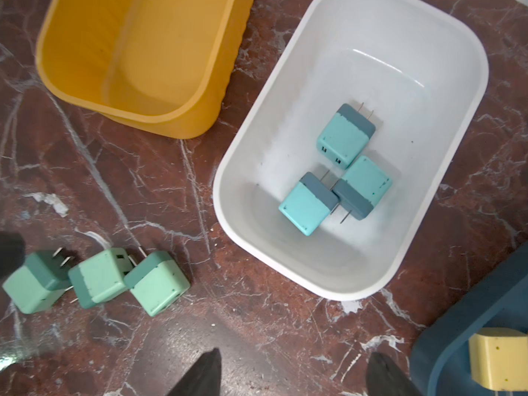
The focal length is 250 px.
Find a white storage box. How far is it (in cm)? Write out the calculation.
Pixel: (461, 122)
Edge pixels: (262, 89), (439, 185)
Span in the image = sqrt((439 - 262)^2 + (185 - 89)^2) = 201 px
Real span ≈ 16.2 cm
Depth = focal length * real span / span in the image = 250 * 16.2 / 201 = 20.1 cm
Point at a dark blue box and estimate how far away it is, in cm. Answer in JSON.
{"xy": [445, 351], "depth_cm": 18.7}
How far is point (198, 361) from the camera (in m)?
0.086
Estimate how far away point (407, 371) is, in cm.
24.8
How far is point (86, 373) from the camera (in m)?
0.259
